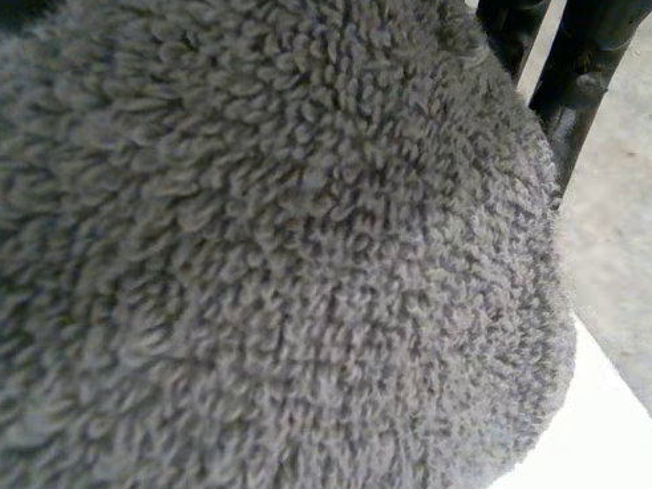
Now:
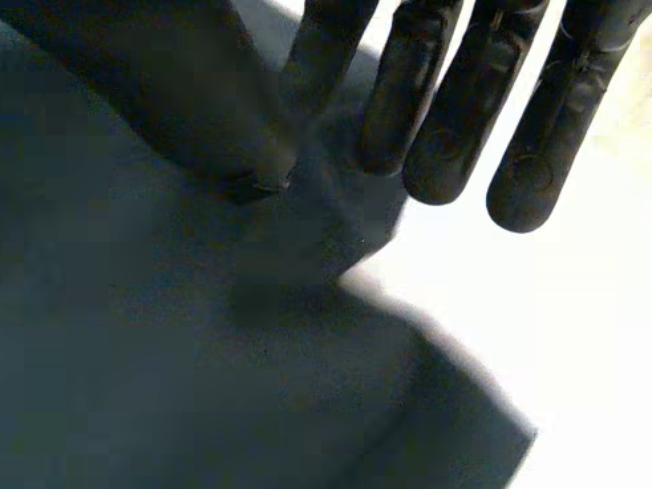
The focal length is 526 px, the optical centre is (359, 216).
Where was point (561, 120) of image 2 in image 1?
moved
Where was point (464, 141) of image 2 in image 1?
moved
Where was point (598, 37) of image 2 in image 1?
on the gripper
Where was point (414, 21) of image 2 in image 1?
moved
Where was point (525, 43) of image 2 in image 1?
on the gripper
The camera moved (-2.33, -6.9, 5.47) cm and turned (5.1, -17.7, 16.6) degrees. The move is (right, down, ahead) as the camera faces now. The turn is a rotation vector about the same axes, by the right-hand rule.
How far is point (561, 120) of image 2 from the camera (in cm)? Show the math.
Match in image 1: it moved, so can't triangulate
Depth by eye ≈ 11.9 cm
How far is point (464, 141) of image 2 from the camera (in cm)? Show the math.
Match in image 1: it moved, so can't triangulate
Depth by eye ≈ 12.5 cm
